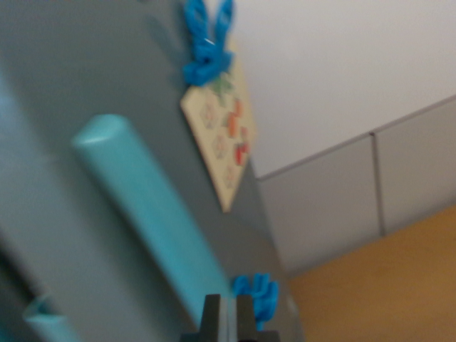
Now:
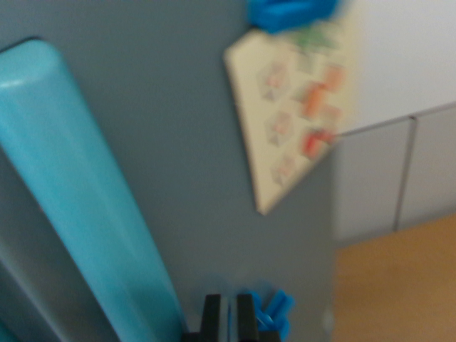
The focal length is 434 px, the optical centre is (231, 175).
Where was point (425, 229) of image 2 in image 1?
[409, 232]
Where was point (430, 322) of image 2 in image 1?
[414, 310]
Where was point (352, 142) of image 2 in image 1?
[321, 161]
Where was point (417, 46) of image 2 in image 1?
[356, 76]
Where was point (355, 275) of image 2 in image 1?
[348, 278]
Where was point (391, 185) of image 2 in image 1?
[368, 194]
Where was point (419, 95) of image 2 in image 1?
[370, 115]
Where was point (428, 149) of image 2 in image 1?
[393, 160]
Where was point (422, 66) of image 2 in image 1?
[365, 91]
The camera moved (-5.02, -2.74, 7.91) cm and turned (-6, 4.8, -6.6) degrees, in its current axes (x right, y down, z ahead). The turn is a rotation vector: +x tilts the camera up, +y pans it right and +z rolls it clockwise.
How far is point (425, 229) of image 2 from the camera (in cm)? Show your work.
In image 1: (409, 232)
Lens distortion: small
With the camera's turn undone = (409, 232) rotated by (6, -4.8, 6.6) degrees = (362, 203)
Disparity in x = 362 - 425 = -63 px
Pixels from centre = 362 - 231 = 131 px
Depth = (focal length * move right - pixels from centre * move ahead) / disparity = (434 * (-5.02) - 131 * 7.91) / (-63) = (-2178.68 - 1036.21) / (-63) = -3214.89 / (-63) = 51.0 cm
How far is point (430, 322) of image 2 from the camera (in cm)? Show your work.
In image 1: (414, 310)
Lens distortion: small
With the camera's turn undone = (414, 310) rotated by (6, -4.8, 6.6) degrees = (355, 275)
Disparity in x = 355 - 430 = -75 px
Pixels from centre = 355 - 231 = 124 px
Depth = (focal length * move right - pixels from centre * move ahead) / disparity = (434 * (-5.02) - 124 * 7.91) / (-75) = (-2178.68 - 980.84) / (-75) = -3159.52 / (-75) = 42.1 cm
